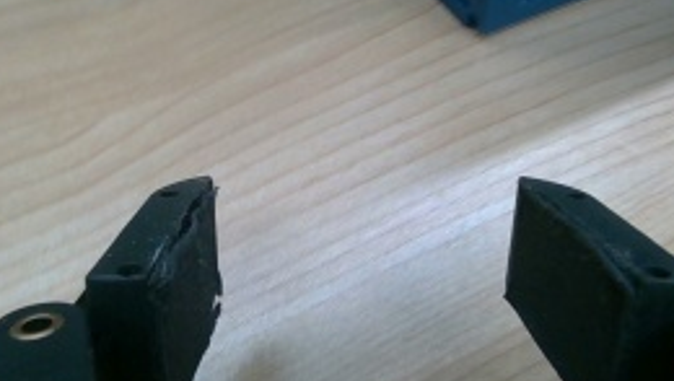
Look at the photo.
Input: How far does point (112, 268) lie from the point of view of this shot? Tell me briefly.
Output: From where the picture was taken, point (112, 268) is about 0.068 m away.
Input: distance from camera to point (320, 379)? Tell me briefly.
Output: Seen from the camera, point (320, 379) lies at a depth of 0.117 m.
Input: Range to point (441, 333)? Tell me briefly.
Output: From the viewpoint of this photo, point (441, 333) is 0.122 m away.
Input: From the camera's viewpoint, is point (29, 361) closer in than point (265, 141)? (yes/no)
Output: yes
